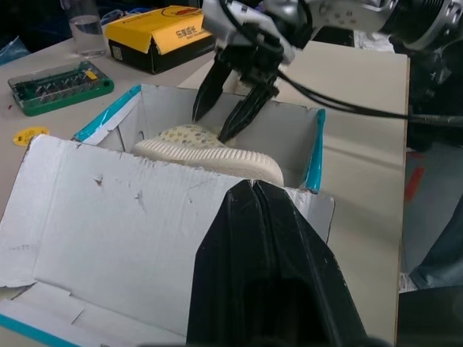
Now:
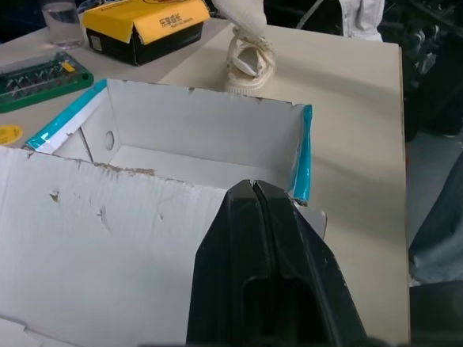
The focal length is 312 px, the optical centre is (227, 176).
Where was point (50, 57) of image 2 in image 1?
[75, 65]
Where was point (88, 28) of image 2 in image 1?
[110, 39]
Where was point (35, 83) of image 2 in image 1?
[61, 89]
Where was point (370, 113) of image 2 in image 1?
[375, 121]
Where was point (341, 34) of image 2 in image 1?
[352, 45]
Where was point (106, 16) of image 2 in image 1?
[127, 28]
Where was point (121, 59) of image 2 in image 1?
[140, 68]
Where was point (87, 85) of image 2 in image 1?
[108, 92]
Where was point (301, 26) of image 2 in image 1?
[314, 37]
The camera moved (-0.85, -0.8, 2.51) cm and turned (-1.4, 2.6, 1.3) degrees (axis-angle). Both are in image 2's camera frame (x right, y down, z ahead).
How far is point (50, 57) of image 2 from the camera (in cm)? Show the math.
In image 1: (75, 65)
Lens distortion: small
Corrected for the turn = (75, 65) rotated by (1.4, -2.6, -1.3) degrees = (53, 57)
Parallax in x = 53 - 50 = 3 px, too small to triangulate
Estimated depth ~ 50.9 cm
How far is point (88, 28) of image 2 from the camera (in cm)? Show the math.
In image 1: (110, 39)
Lens distortion: small
Corrected for the turn = (110, 39) rotated by (1.4, -2.6, -1.3) degrees = (89, 30)
Parallax in y = 30 - 28 = 2 px, too small to triangulate
Estimated depth ~ 55.0 cm
